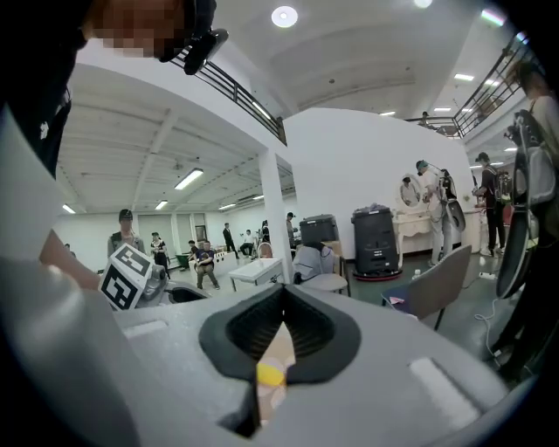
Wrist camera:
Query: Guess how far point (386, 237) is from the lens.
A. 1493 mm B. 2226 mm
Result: A. 1493 mm
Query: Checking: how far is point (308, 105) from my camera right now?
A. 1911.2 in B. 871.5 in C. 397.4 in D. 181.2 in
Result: D. 181.2 in
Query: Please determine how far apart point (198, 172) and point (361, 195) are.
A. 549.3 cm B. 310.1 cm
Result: B. 310.1 cm
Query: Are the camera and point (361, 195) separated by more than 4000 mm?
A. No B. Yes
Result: A. No
